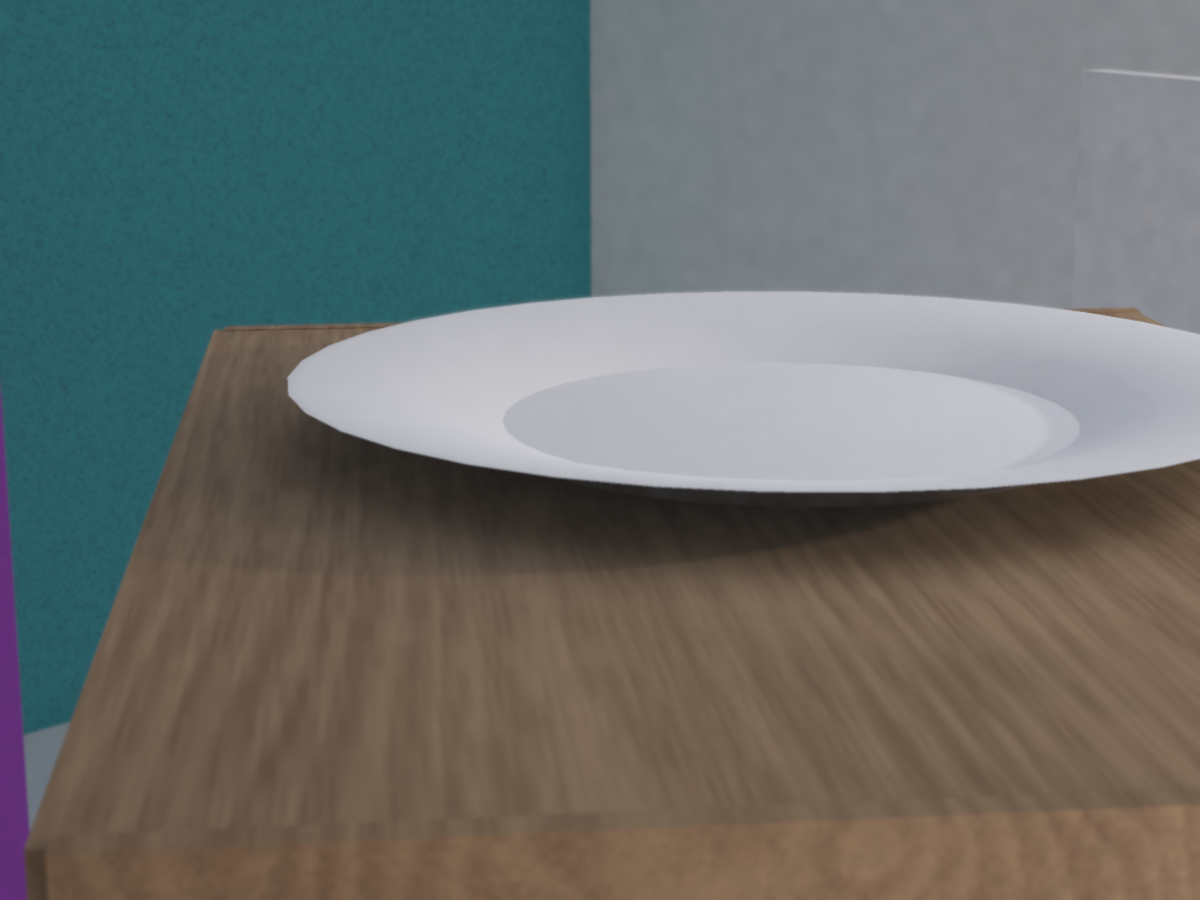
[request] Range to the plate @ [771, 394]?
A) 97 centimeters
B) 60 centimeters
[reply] B
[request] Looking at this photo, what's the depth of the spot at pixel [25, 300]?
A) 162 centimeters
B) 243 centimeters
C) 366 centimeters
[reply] C
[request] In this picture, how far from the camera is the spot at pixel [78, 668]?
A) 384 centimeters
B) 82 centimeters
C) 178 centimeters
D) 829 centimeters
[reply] A
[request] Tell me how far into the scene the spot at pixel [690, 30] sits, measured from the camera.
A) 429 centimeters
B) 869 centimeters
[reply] A
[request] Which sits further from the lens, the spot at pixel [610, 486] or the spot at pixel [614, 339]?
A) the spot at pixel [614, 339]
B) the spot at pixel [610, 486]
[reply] A
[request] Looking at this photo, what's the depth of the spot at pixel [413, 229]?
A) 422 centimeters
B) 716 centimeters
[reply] A
